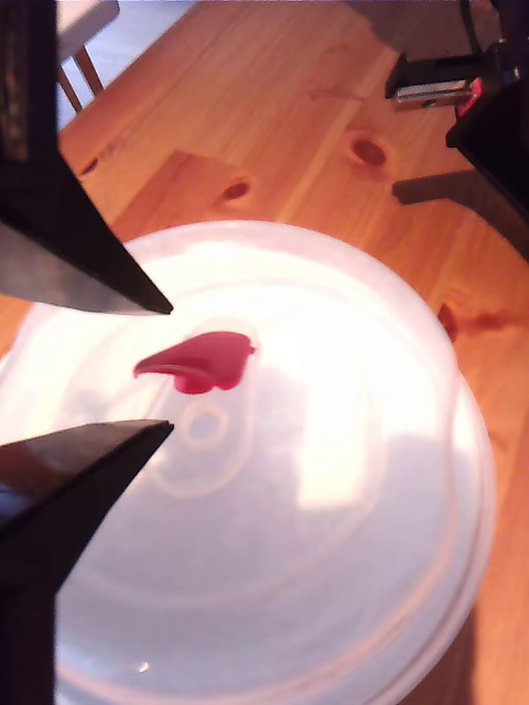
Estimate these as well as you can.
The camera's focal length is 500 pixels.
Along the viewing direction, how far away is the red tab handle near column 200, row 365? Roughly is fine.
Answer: 22 centimeters
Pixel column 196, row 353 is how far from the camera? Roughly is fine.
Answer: 22 centimeters
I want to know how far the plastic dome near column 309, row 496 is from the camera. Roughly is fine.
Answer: 19 centimeters
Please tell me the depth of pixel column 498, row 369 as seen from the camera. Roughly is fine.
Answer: 22 centimeters
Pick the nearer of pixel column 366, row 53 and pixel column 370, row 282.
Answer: pixel column 370, row 282
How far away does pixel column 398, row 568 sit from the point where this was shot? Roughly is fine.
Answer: 17 centimeters
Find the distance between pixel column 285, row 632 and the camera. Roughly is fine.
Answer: 17 centimeters
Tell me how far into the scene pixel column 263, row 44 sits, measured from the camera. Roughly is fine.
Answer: 38 centimeters
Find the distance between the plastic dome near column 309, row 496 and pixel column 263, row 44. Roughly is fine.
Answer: 35 centimeters
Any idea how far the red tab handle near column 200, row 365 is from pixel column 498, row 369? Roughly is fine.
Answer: 13 centimeters
